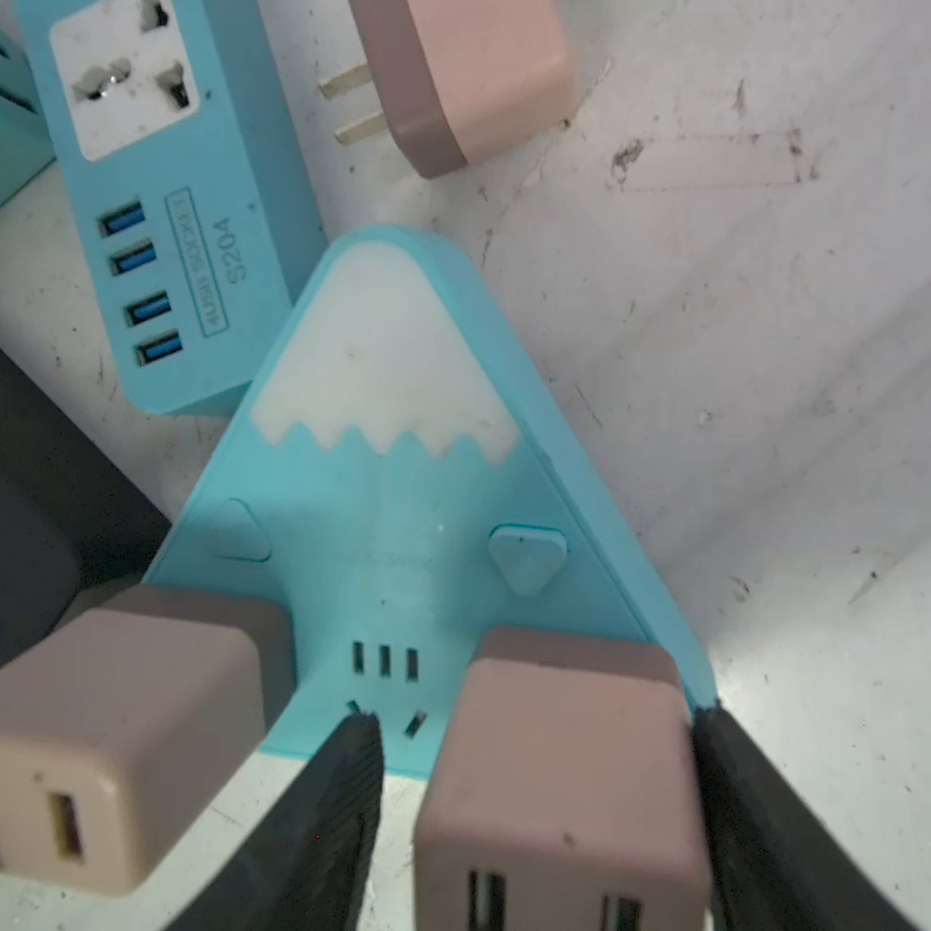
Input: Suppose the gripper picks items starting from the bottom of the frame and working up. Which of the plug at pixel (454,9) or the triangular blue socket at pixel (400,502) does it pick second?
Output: the plug
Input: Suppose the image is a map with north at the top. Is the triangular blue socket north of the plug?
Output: no
